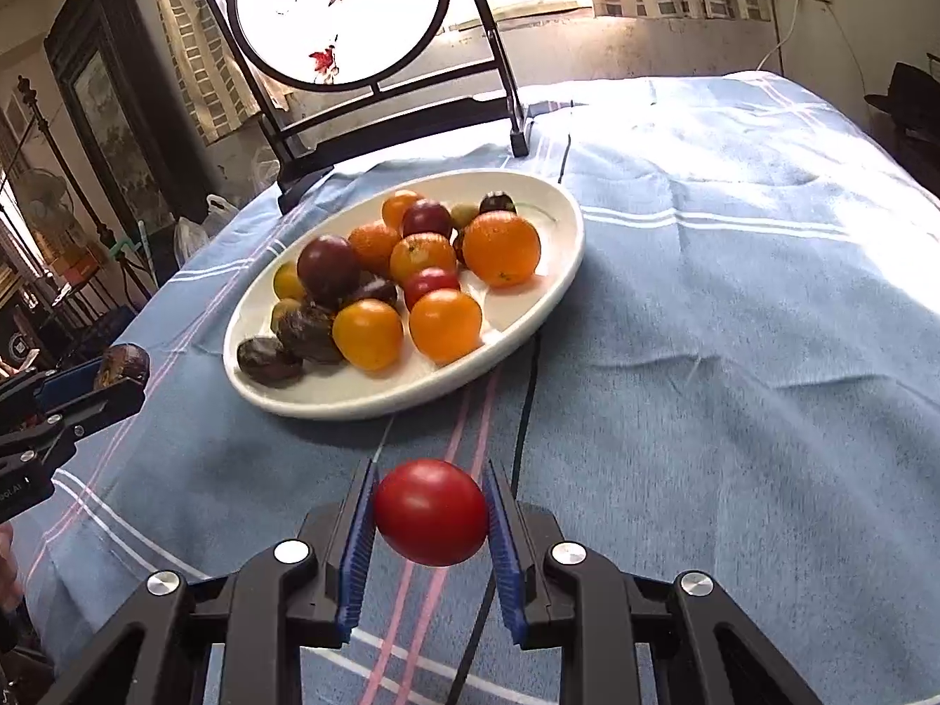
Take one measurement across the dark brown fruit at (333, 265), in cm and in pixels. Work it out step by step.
Real span: about 3.9 cm
Endpoints: (302, 285), (355, 253)
Span in pixels = sqrt((355 - 302)^2 + (285 - 253)^2) = 62 px
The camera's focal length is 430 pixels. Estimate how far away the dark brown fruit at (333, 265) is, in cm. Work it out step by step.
Depth = focal length * real span / span in pixels = 430 * 3.9 / 62 = 27.0 cm
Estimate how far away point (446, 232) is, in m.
0.30
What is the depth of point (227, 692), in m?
0.04
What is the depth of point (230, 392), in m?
0.29
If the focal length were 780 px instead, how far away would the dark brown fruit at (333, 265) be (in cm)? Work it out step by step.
Depth = focal length * real span / span in pixels = 780 * 3.9 / 62 = 49.1 cm
